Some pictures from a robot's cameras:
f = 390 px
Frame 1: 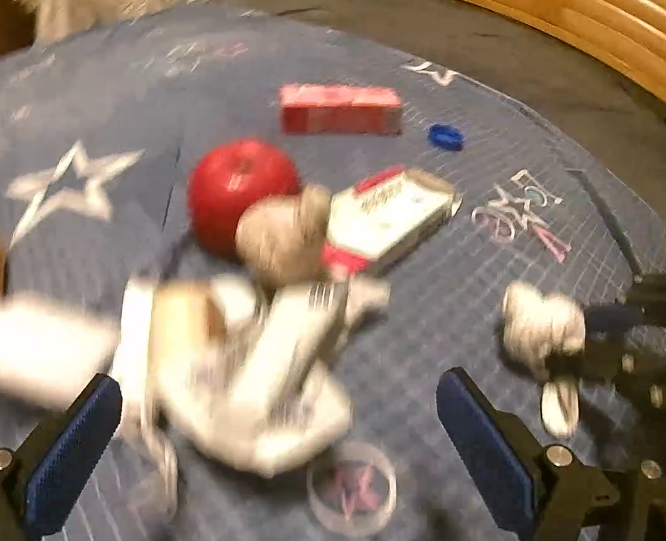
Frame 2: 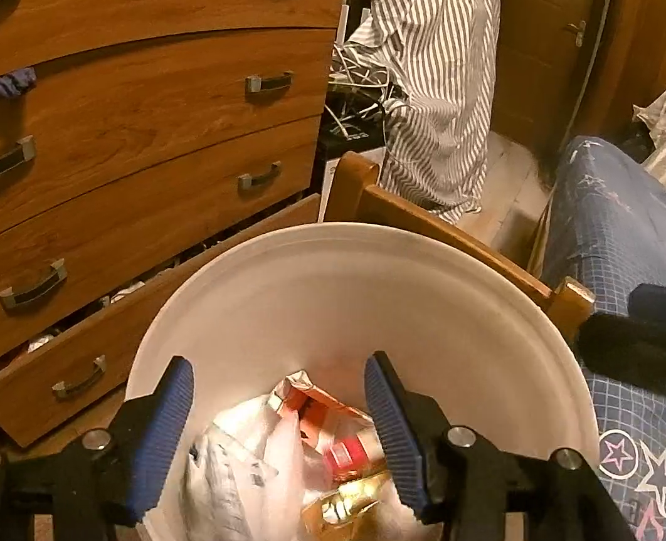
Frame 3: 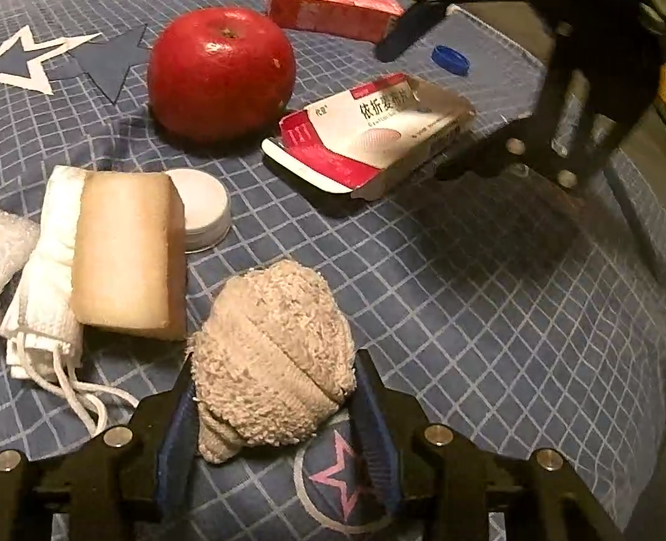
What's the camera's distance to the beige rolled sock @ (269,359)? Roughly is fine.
about 9 centimetres
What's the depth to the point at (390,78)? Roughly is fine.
about 22 centimetres
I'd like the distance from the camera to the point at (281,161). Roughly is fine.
about 17 centimetres
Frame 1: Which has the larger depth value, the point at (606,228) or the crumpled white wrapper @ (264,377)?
the point at (606,228)
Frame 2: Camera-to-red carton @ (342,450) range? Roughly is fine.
about 28 centimetres
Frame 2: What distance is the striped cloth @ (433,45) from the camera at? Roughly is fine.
about 98 centimetres
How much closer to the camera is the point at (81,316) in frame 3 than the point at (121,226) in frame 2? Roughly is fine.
38 centimetres
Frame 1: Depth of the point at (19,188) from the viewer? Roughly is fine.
about 26 centimetres
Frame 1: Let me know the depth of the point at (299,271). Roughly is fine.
about 17 centimetres
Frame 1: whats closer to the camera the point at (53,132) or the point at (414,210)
the point at (414,210)
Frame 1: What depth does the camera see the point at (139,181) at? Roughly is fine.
about 28 centimetres
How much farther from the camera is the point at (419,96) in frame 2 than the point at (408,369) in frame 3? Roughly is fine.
84 centimetres
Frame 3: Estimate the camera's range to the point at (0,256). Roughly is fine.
about 9 centimetres
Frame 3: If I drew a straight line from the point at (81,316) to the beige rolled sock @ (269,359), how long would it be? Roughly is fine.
about 6 centimetres
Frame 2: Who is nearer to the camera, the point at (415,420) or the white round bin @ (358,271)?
the point at (415,420)
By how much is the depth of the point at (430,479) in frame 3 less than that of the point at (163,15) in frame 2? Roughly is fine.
27 centimetres
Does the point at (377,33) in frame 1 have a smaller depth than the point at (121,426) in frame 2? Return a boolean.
false
